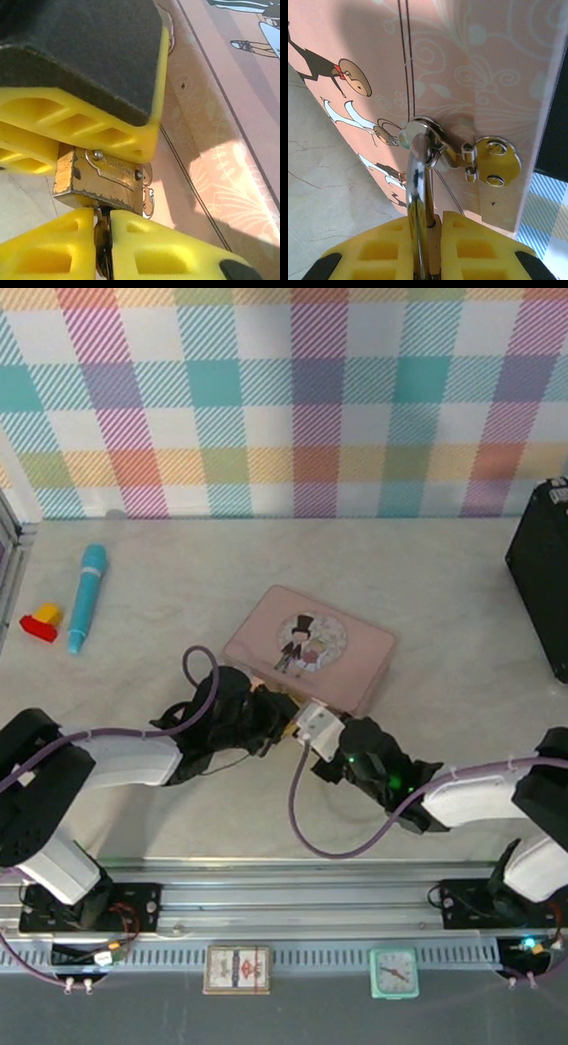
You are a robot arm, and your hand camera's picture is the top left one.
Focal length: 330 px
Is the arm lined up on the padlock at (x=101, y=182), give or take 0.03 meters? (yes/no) Yes.
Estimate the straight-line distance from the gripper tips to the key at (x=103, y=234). Something like 0.006 meters.
